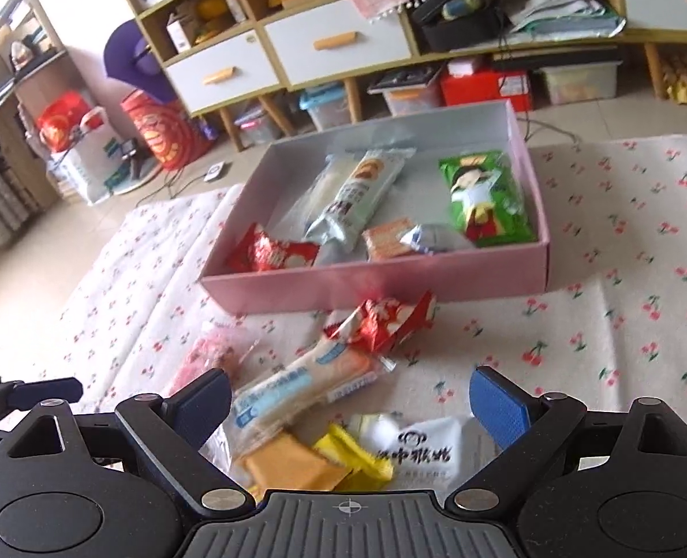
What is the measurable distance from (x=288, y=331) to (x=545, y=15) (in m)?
0.939

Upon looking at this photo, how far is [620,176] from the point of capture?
11.84 inches

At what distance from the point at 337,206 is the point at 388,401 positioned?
0.162m

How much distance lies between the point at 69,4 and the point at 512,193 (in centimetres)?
198.9

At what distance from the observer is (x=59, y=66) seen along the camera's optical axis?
1.530 meters

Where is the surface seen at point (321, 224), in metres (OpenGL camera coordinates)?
(-0.017, 0.043, -0.340)

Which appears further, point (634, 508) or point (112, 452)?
point (112, 452)

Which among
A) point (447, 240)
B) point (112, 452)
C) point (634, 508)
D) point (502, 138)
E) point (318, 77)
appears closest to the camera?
point (634, 508)

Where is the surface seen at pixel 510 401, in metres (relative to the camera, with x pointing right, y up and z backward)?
(0.041, -0.030, -0.098)

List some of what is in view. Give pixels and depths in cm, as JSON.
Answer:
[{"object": "cracker pack", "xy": [304, 386], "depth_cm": 25.3}, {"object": "orange-yellow packet", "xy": [292, 467], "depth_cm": 19.5}, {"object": "white packet", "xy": [419, 455], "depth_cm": 20.6}]

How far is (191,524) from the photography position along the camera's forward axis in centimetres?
5.4

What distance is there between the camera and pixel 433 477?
196mm

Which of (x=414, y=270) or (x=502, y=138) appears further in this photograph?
(x=502, y=138)

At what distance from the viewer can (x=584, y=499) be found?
0.051 meters

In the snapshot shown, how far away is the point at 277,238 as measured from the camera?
380 mm

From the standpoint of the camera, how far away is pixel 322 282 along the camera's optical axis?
0.291m

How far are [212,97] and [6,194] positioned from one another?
167.5 centimetres

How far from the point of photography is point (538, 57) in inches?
33.89
